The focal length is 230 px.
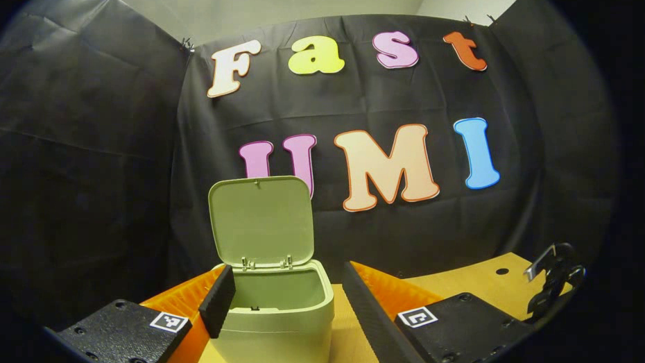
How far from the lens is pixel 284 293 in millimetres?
403

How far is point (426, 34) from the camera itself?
0.70 metres

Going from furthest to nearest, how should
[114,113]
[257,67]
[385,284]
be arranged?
1. [257,67]
2. [114,113]
3. [385,284]

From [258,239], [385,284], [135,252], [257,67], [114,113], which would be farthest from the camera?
[257,67]

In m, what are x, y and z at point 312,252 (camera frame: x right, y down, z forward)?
(-0.015, 0.156, 0.406)

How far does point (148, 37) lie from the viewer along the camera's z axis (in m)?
0.50

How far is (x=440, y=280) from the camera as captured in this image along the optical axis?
660 millimetres

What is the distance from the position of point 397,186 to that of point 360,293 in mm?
658

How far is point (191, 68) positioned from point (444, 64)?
1163mm

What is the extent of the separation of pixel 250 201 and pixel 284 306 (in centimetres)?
27.8

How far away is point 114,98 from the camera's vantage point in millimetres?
428

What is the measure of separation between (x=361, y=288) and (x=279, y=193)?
292 millimetres

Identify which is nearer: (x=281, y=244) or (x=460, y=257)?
(x=281, y=244)

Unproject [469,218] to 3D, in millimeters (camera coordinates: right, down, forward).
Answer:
(544, 162, 670)

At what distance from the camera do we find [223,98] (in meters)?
0.80

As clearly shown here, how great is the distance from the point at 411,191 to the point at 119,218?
38.54 inches

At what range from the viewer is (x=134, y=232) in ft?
1.77

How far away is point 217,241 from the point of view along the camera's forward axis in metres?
0.37

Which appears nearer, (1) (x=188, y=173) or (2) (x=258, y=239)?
(2) (x=258, y=239)

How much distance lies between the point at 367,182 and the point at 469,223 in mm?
435

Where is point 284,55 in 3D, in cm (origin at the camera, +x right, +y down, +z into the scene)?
(-14.3, -60.3, 78.5)

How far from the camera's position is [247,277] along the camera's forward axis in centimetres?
38.6
